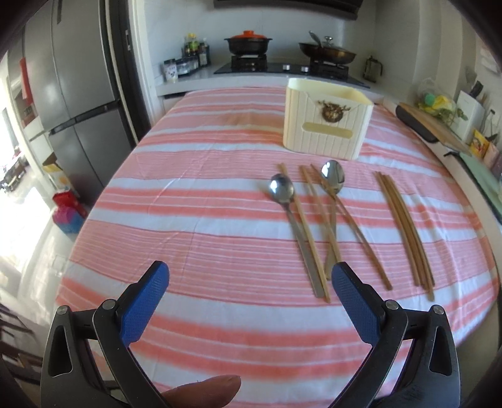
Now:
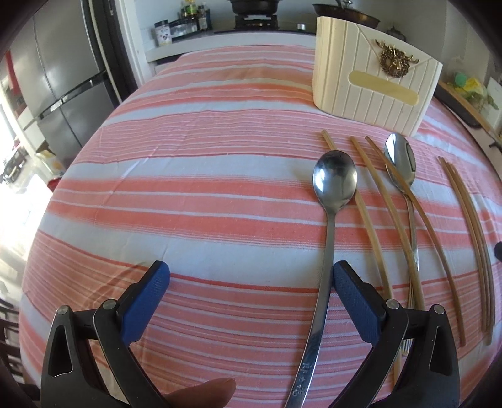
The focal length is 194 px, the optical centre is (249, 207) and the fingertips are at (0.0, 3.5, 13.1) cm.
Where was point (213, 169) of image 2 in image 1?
[220, 185]
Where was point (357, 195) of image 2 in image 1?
[295, 197]
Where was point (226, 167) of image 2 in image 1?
[228, 184]
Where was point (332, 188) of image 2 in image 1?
[281, 193]
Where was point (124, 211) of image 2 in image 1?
[169, 206]
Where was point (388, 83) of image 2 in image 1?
[329, 127]
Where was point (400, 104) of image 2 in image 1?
[340, 139]
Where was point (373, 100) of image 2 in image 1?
[320, 139]
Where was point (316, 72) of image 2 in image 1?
[284, 122]
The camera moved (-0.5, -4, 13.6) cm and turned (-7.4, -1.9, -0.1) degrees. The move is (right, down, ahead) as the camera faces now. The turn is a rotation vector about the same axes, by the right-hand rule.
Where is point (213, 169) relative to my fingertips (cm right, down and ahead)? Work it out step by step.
In image 1: (220, 185)
Lens distortion: small
Corrected for the turn = (220, 185) rotated by (7.4, 1.9, 0.1) degrees = (226, 159)
Disparity in x = 226 - 213 = 13 px
Pixels from centre = 226 - 249 = -23 px
Depth = (focal length · move right - pixels from centre · move ahead) / disparity = (194 · (-0.5) - (-23) · 13.6) / 13 = (-97 - (-312.8)) / 13 = 215.8 / 13 = 16.6 cm
Right of the camera = (x - centre x) · depth / focal length = (213 - 249) · 16.6 / 194 = -3.1 cm
Down from the camera = (y - centre y) · depth / focal length = (169 - 207) · 16.6 / 194 = -3.3 cm
From the fingertips = (right, down, depth) - fingertips = (-3.1, -3.3, 16.6) - (0.0, 3.5, 13.1) = (-3.1, -6.8, 3.5) cm
Between the fingers? no
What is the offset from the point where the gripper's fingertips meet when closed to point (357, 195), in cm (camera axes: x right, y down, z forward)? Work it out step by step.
In image 1: (295, 197)
Lens distortion: too large to triangulate
Depth ≈ 13.6 cm
Right of the camera ≈ 8.5 cm
Down from the camera ≈ -0.9 cm
From the fingertips = (right, down, depth) - fingertips = (8.5, -0.9, 13.6) - (0.0, 3.5, 13.1) = (8.5, -4.4, 0.5) cm
Between the fingers? no
